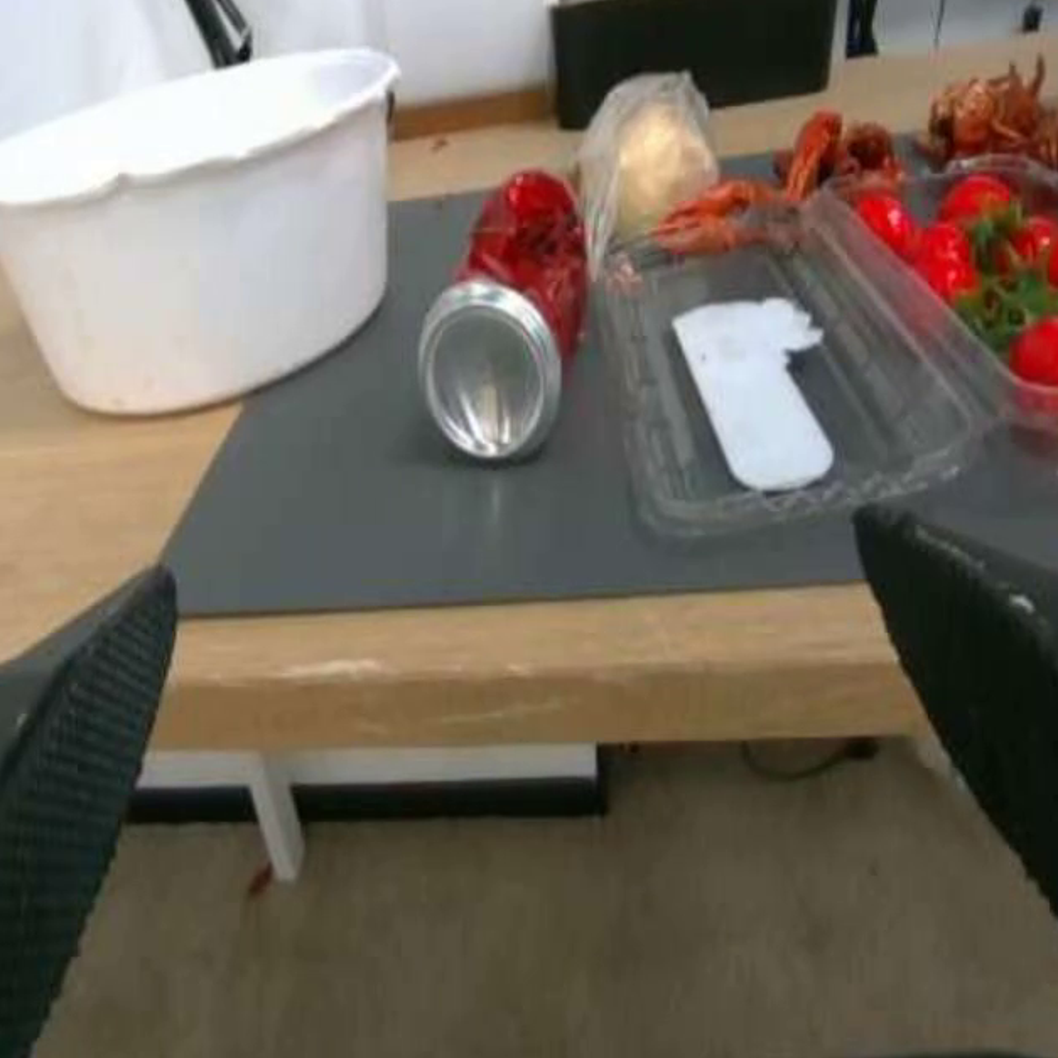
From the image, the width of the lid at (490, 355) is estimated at five centimetres.
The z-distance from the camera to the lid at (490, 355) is thirty-one centimetres.
